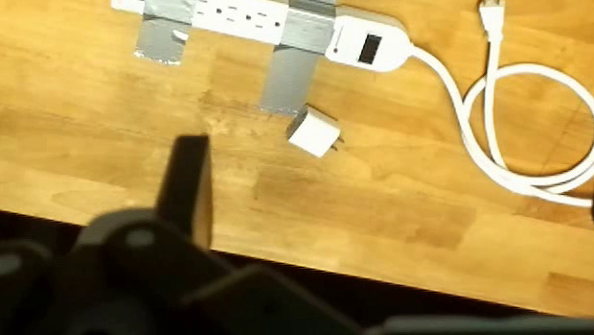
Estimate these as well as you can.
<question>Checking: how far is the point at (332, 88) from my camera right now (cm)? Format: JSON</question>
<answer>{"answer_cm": 74.7}</answer>
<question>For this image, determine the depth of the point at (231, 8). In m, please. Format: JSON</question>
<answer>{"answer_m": 0.680}</answer>
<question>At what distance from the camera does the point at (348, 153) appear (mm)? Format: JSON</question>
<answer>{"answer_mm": 793}</answer>
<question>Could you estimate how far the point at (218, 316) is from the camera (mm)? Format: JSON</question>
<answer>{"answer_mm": 90}</answer>
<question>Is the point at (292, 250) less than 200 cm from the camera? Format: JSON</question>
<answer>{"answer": true}</answer>
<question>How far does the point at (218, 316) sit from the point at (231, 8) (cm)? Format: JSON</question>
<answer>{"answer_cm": 61.7}</answer>
